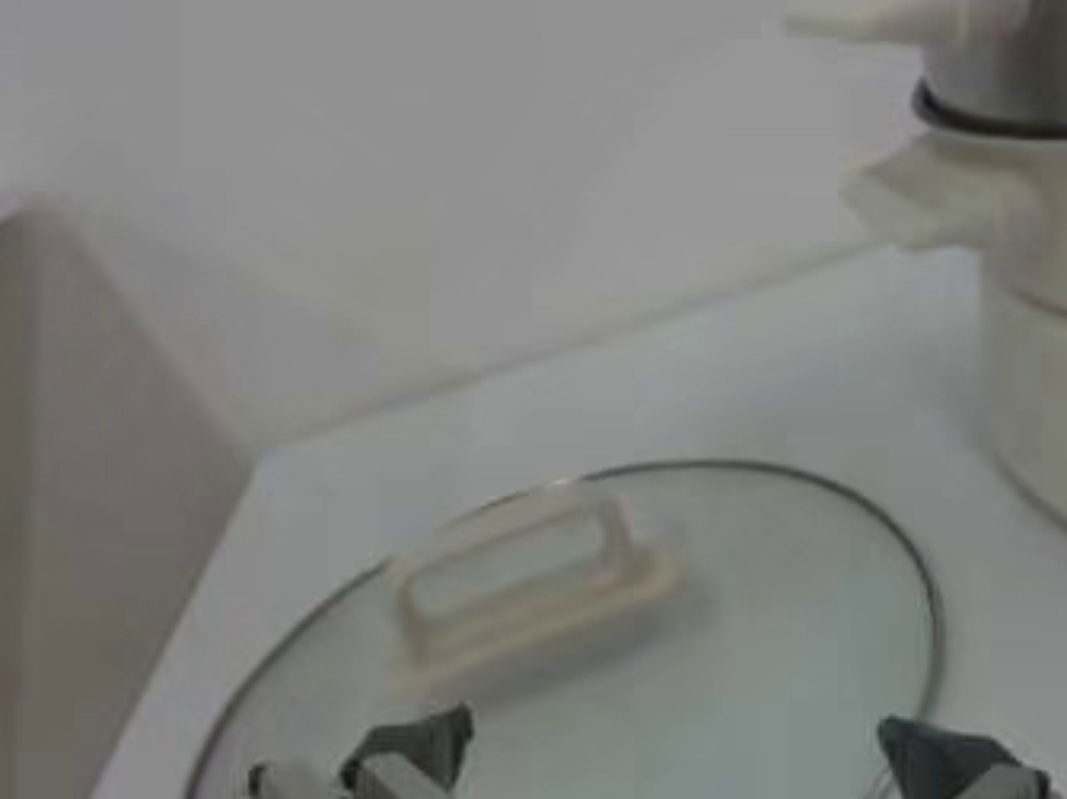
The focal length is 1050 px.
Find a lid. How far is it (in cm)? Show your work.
Pixel: (673, 619)
Opposite edges: (197, 761), (936, 605)
Size in pixels = √((936 - 197)² + (761 - 605)²) = 755 px
Actual size ≈ 28.0 cm
Distance = focal length · actual size / size in pixels = 1050 · 28.0 / 755 = 38.9 cm
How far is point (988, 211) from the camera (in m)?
0.295
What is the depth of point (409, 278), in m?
0.657
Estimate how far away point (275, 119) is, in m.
0.609
